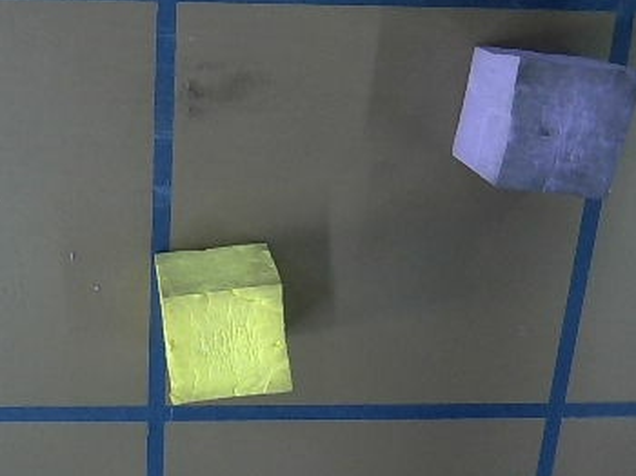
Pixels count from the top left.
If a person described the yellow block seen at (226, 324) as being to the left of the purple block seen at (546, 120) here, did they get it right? Yes
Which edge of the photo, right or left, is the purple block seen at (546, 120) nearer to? Right
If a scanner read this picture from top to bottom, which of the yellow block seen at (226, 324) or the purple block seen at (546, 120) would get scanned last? The yellow block
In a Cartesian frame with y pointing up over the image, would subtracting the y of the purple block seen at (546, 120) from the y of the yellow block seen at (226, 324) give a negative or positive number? Negative
